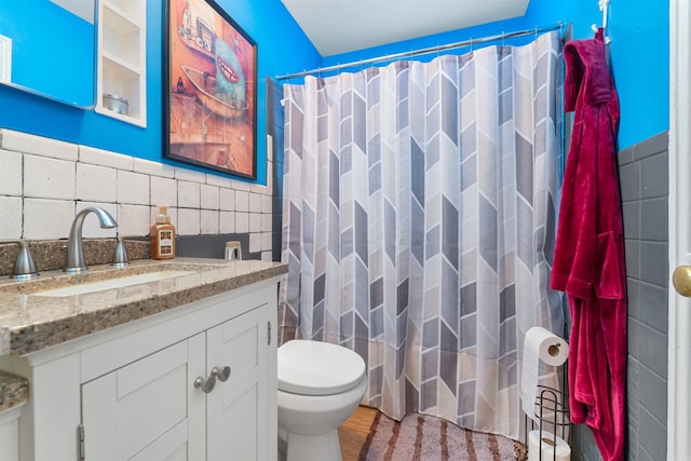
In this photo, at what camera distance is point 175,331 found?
62 cm

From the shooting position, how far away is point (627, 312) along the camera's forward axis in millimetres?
868

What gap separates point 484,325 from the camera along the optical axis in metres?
1.50

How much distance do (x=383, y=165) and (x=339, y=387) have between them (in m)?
1.07

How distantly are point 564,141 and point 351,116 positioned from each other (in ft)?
3.39

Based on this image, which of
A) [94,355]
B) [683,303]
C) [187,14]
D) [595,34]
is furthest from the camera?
[187,14]

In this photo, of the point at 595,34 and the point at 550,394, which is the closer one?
the point at 595,34

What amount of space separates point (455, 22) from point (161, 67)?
1.86 meters

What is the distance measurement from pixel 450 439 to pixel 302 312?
977 mm

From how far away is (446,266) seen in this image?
157 cm

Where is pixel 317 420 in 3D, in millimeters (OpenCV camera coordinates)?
(-99, 684, 1125)

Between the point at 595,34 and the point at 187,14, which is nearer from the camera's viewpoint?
the point at 595,34

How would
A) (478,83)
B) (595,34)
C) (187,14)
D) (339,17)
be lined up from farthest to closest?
1. (339,17)
2. (478,83)
3. (187,14)
4. (595,34)

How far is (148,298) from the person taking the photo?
0.53 meters

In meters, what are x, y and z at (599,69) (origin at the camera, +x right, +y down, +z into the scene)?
(0.78, -0.49, 0.96)

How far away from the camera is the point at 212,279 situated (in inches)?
27.8

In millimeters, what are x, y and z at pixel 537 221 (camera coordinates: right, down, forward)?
(854, -38, 1393)

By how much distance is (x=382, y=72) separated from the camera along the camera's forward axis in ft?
5.45

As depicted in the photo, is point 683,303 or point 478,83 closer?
point 683,303

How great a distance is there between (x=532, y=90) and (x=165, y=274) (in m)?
1.69

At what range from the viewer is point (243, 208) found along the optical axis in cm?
161

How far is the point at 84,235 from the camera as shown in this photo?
3.06 feet

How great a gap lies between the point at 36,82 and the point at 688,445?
1.67m
